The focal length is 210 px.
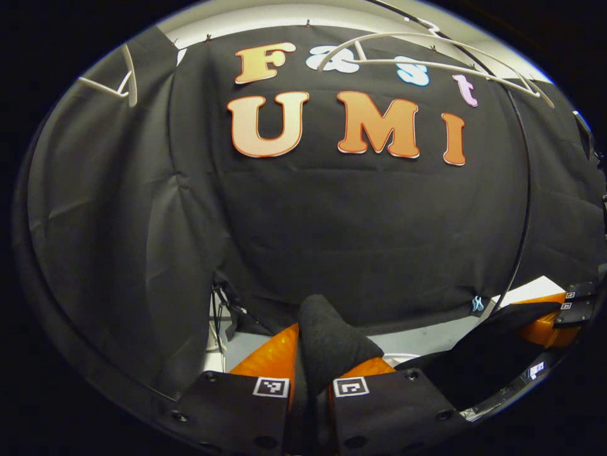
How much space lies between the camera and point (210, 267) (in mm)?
841

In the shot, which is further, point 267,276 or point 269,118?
point 267,276

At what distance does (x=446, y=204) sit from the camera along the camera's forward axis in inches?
28.02

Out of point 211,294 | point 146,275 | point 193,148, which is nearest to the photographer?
point 146,275

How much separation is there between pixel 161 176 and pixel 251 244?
1.675 feet

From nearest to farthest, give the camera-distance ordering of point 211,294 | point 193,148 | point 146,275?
point 146,275 → point 193,148 → point 211,294

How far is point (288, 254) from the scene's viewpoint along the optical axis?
0.840 m

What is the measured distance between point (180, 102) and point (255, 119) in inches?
15.92

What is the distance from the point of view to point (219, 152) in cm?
72.4

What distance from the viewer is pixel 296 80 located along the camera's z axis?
0.601 meters

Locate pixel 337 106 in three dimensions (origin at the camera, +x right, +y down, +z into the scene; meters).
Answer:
(0.125, -0.519, 0.628)

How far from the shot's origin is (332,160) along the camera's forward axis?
0.700 metres

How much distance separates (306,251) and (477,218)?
0.815 meters

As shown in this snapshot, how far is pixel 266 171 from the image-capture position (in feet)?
2.390

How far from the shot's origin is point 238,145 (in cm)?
70.7

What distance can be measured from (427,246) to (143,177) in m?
1.220

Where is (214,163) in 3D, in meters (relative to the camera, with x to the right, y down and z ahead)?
(-0.369, -0.301, 0.742)

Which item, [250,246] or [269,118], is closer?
[269,118]

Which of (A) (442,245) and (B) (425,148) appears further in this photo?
(A) (442,245)

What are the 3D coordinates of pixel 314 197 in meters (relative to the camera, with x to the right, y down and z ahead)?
(0.041, -0.130, 0.748)

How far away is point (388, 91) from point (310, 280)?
994mm

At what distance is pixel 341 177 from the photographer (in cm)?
71.5

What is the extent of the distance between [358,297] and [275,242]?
0.496m
